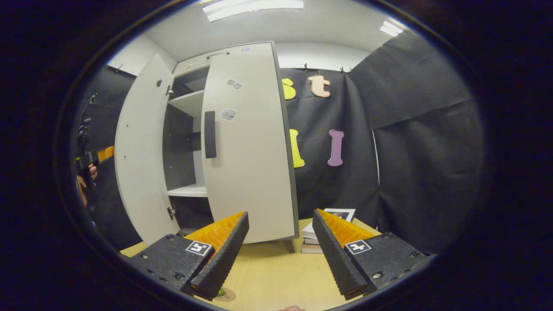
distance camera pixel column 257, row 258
44.0 cm
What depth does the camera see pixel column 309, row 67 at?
101.1 cm
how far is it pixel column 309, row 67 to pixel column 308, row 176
112.1 cm
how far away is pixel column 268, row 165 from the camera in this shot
40.7 cm
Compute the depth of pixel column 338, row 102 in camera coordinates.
94.1 cm
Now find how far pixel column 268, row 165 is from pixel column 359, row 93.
108.8 cm
